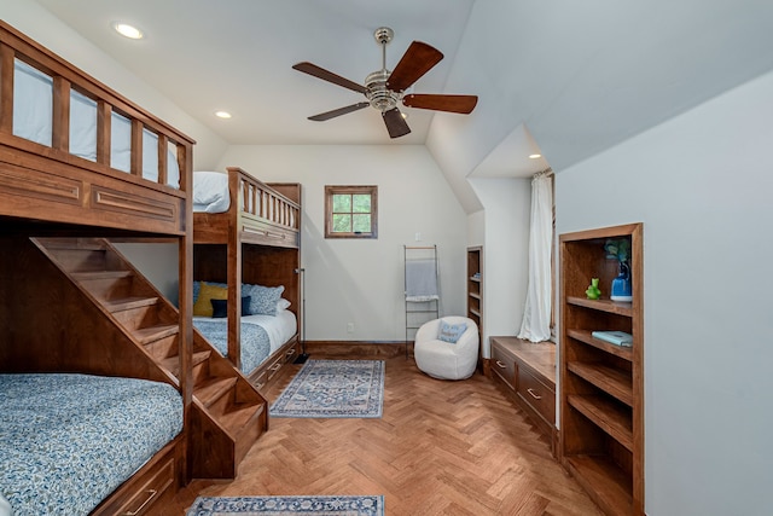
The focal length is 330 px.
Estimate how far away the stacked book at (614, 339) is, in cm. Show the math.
Edge pixels: (591, 333), (632, 341)
Real size ≈ 23.0 cm
Size in pixels = √((632 - 591)² + (341 - 333)²) = 42 px
Depth = focal length × real size / size in pixels = 330 × 23.0 / 42 = 180.7 cm
